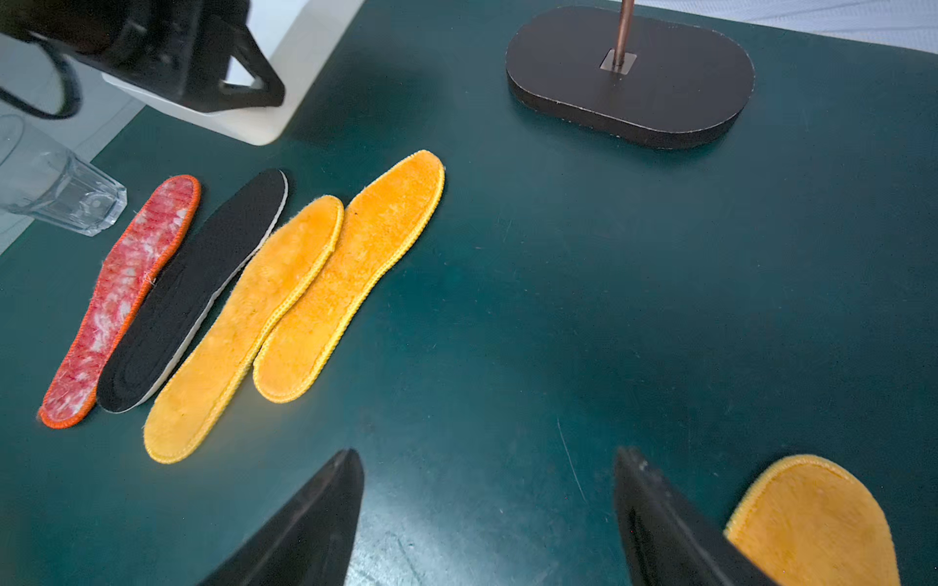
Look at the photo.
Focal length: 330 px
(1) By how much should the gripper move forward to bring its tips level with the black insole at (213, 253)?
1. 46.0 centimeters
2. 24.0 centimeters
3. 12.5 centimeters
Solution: 2
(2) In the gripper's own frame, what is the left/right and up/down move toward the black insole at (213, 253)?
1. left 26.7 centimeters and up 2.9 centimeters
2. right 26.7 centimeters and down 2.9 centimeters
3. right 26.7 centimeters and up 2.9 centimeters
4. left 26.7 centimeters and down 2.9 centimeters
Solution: 4
